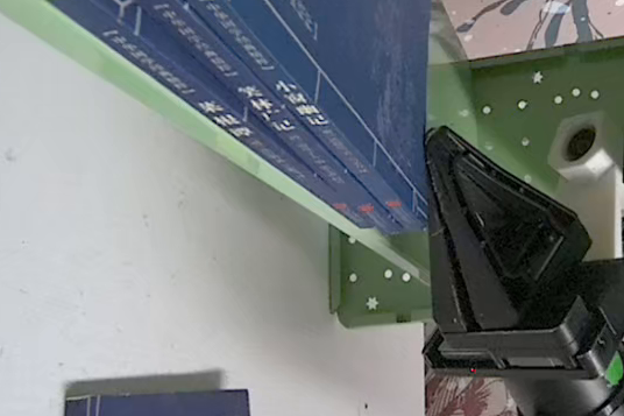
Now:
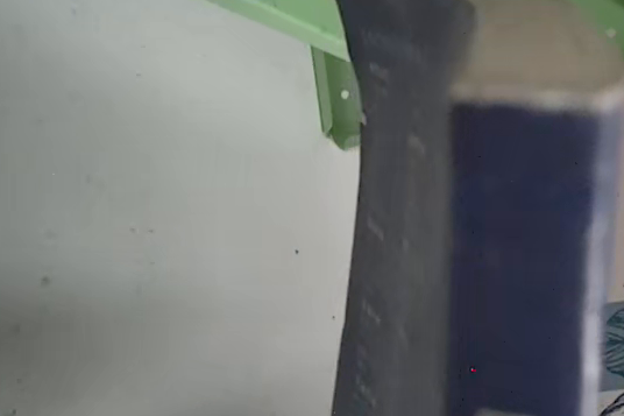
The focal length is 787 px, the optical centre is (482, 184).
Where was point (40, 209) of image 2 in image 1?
[143, 369]
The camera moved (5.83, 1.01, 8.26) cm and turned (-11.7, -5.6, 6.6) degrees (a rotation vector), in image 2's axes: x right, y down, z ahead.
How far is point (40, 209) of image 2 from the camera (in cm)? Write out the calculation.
In image 1: (143, 369)
Lens distortion: small, but non-square pixels can throw off triangulation
Depth by eye ≈ 31.0 cm
